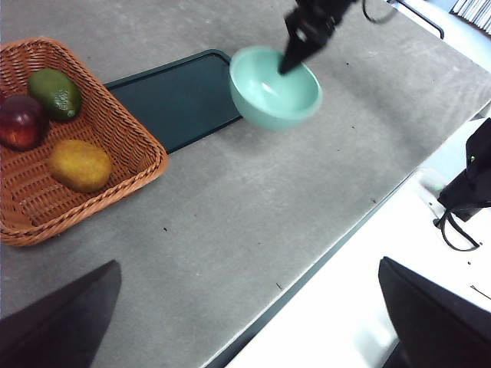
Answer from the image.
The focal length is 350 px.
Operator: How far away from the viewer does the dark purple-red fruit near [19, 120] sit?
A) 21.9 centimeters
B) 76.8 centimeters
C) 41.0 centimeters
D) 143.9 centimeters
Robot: C
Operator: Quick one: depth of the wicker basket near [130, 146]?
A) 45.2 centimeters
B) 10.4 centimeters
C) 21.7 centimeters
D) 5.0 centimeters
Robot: A
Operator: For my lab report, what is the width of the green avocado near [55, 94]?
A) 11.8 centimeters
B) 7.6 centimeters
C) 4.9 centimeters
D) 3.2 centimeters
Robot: C
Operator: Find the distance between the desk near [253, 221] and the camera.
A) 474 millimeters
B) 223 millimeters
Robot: A
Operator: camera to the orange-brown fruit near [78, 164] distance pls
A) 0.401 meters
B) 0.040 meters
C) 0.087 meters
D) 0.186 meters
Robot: A
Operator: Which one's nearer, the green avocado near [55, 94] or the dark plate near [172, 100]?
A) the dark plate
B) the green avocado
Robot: B
